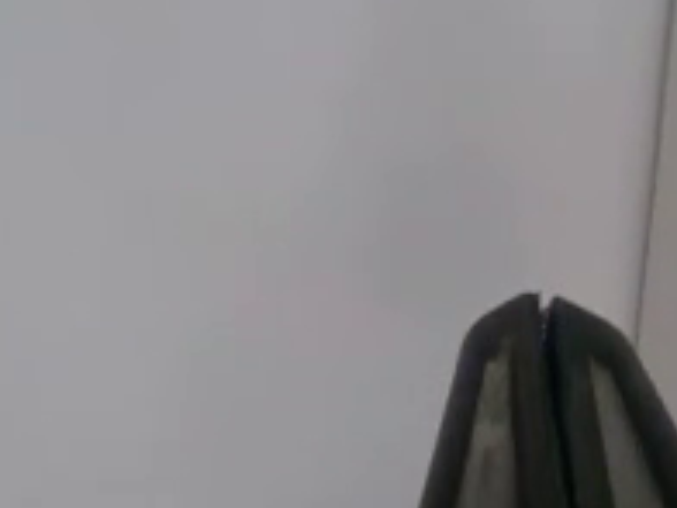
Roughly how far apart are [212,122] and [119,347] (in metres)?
0.166

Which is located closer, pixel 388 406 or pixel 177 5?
pixel 177 5

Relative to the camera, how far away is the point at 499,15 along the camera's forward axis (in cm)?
60.8

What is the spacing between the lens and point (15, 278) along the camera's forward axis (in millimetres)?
688

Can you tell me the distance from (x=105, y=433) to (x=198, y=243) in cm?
16.3

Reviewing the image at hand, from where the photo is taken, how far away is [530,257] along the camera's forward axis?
688mm

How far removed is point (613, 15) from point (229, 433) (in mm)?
363

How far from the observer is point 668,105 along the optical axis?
2.001 ft

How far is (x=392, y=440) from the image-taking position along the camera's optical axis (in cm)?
76.6

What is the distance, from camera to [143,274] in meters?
0.689

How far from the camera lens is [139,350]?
0.719 meters

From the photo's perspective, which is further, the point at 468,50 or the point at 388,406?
the point at 388,406

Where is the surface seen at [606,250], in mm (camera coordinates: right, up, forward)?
(164, 1, 686)

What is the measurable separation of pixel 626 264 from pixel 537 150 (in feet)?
0.333

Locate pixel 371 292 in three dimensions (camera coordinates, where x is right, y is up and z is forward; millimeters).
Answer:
(21, -25, 700)

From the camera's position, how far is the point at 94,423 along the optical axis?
750mm

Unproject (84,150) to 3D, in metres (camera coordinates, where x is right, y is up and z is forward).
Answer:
(-0.136, 0.054, 0.644)

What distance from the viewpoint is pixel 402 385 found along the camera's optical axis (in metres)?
0.741

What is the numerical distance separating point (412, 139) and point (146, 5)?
156mm

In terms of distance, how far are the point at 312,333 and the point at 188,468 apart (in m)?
0.142
